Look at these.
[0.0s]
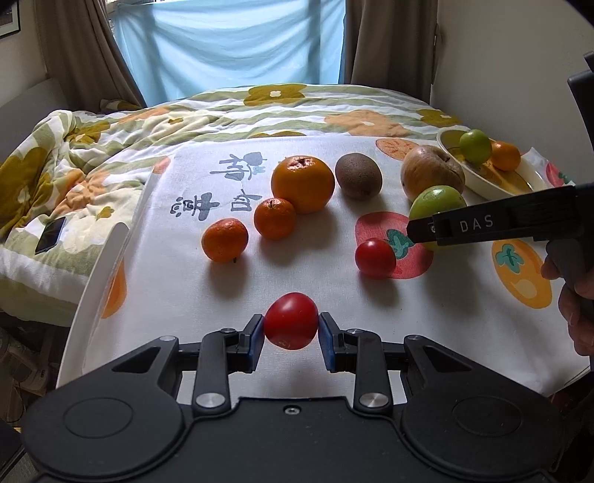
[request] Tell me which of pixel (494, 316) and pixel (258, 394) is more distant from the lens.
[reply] pixel (494, 316)
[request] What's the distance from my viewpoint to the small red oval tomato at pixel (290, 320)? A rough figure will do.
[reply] 5 inches
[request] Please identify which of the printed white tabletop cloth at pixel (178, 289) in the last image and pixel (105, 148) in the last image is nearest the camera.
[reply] the printed white tabletop cloth at pixel (178, 289) in the last image
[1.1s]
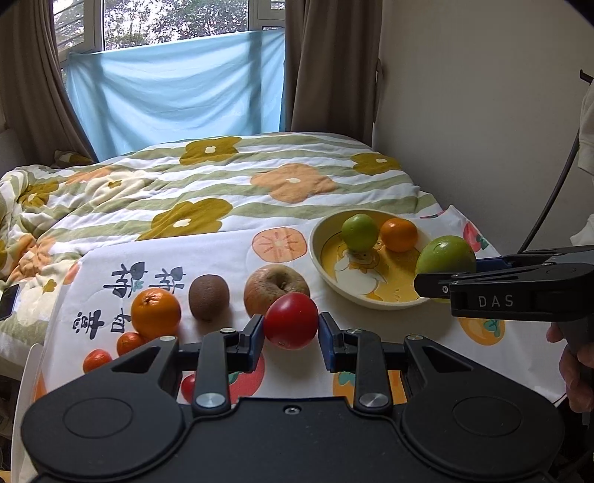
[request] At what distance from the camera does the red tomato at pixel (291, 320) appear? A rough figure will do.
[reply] 5 inches
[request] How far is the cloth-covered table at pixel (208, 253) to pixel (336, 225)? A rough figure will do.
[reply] 8 inches
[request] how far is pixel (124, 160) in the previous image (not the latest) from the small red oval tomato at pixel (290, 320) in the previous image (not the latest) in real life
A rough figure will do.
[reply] 36 inches
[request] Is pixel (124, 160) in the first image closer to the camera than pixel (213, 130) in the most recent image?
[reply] yep
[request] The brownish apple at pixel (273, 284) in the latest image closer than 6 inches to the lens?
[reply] nope
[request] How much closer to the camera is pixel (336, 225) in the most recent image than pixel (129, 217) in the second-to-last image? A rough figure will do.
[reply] 5 inches
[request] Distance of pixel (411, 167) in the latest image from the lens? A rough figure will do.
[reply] 47 inches
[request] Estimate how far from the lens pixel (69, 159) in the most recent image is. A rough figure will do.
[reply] 45 inches
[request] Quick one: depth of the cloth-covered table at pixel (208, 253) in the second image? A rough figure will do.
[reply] 15 inches
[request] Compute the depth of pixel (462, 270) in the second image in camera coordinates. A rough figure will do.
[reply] 7 inches
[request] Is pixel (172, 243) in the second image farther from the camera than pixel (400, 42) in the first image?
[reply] nope
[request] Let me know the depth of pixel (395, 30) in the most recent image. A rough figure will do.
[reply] 38 inches
